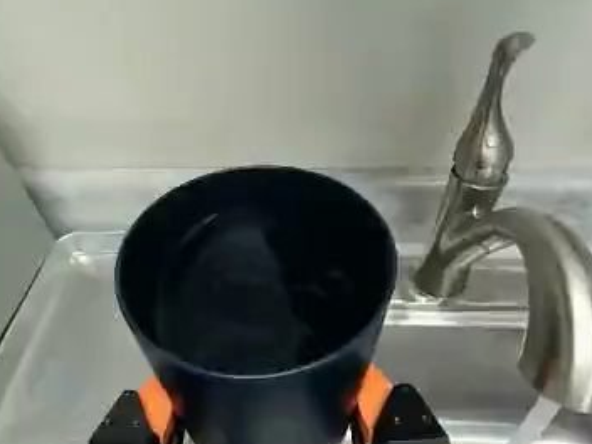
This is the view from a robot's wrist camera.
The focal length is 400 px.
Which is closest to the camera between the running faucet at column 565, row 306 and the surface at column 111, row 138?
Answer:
That's the running faucet at column 565, row 306.
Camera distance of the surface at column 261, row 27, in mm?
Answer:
Depth: 414mm.
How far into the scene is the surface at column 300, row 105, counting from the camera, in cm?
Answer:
The surface at column 300, row 105 sits about 46.1cm away.
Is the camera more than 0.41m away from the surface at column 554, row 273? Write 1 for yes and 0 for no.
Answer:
0
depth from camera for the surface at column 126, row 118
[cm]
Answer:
I'd say 47.3cm.
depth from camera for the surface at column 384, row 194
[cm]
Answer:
Estimated at 50.1cm.
